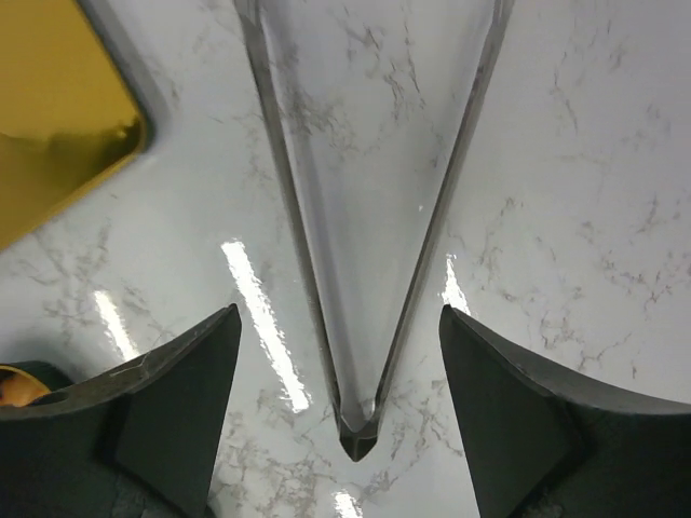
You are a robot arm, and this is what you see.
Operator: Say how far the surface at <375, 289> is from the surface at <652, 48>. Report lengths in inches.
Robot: 6.7 in
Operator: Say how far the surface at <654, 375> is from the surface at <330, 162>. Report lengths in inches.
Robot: 8.0 in
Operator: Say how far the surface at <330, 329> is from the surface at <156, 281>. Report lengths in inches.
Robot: 4.0 in
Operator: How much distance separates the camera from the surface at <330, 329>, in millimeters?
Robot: 231 mm
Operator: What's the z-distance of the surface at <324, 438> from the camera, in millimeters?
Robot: 247 mm
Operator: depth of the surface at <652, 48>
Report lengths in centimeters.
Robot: 18.8 cm
